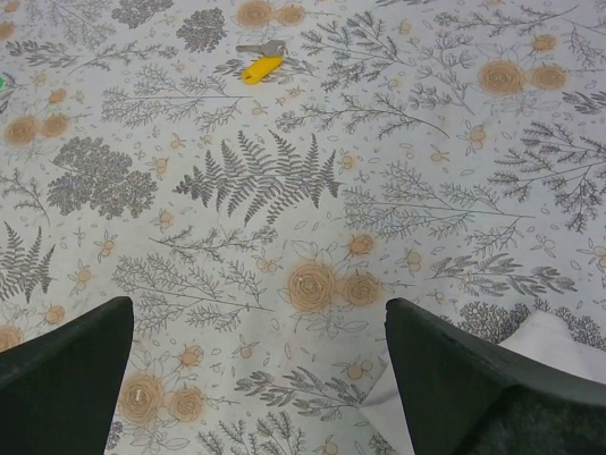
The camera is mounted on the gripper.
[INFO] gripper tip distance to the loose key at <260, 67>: 0.37 meters.
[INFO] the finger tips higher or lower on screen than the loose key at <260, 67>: Lower.
